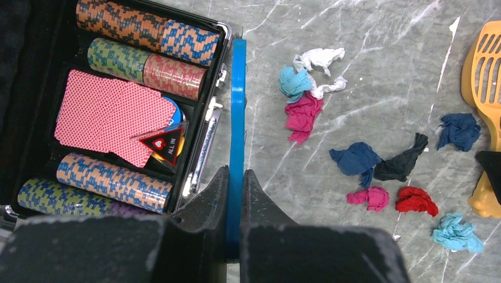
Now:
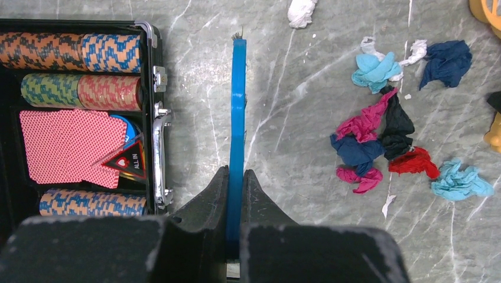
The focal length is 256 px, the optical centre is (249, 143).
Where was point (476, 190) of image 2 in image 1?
[468, 245]
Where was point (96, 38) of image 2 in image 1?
[178, 25]
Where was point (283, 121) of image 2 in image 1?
[317, 144]
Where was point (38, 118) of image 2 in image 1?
[87, 80]
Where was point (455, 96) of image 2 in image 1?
[463, 159]
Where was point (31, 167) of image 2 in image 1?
[59, 125]
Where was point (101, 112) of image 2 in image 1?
[155, 91]
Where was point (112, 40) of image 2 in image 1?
[193, 30]
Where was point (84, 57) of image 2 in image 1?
[163, 37]
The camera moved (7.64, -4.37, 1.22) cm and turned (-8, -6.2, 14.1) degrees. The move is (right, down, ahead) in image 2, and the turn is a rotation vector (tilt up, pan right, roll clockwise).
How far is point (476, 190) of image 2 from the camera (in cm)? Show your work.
In image 1: (468, 245)
Lens distortion: small
With the camera's turn undone = (468, 245) rotated by (8, 6.2, -14.1) degrees = (529, 152)
Shift in x = 529 − 476 = 53 px
Pixels from centre = 529 − 249 = 280 px
Depth = (focal length × move right − pixels from centre × move ahead) / shift = (256 × 7.64 − 280 × 1.22) / 53 = (1955.84 − 341.6) / 53 = 1614.24 / 53 = 30.5 cm
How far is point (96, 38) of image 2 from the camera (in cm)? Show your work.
In image 1: (178, 25)
Lens distortion: small
With the camera's turn undone = (178, 25) rotated by (8, 6.2, -14.1) degrees = (171, 2)
Shift in x = 171 − 96 = 75 px
Pixels from centre = 171 − 249 = -78 px
Depth = (focal length × move right − pixels from centre × move ahead) / shift = (256 × 7.64 − (-78) × 1.22) / 75 = (1955.84 − (-95.16)) / 75 = 2051 / 75 = 27.3 cm
